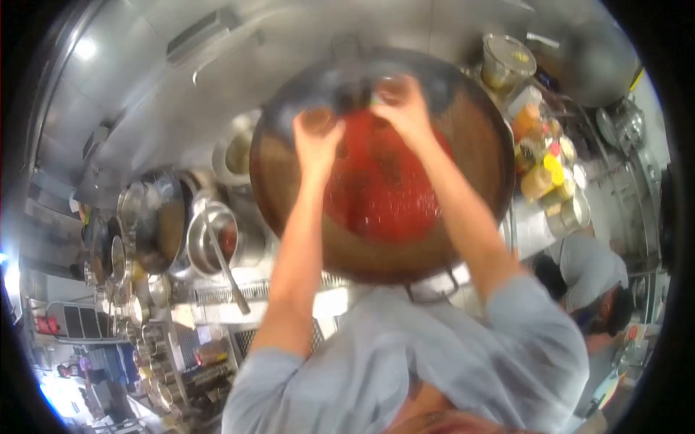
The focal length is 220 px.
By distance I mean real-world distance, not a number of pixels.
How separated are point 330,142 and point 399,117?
127 mm

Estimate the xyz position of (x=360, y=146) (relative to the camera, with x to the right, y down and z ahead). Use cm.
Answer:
(6.5, -20.6, 60.3)

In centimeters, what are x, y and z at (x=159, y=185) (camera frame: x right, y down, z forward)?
(-81.1, -15.4, 76.2)

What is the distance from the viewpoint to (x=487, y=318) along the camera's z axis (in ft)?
0.659

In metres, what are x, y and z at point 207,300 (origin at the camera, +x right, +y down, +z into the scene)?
(-0.586, 0.364, 0.829)

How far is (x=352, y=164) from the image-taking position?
2.005ft

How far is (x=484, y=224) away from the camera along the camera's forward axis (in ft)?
0.962

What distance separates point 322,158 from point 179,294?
39.98 inches

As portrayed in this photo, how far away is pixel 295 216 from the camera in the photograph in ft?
1.210

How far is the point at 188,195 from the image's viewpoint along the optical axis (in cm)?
77.2

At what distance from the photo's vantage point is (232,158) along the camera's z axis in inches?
32.94

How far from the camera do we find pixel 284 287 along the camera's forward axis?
0.325 metres

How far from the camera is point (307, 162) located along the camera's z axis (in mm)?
372

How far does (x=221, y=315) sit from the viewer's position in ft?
2.452
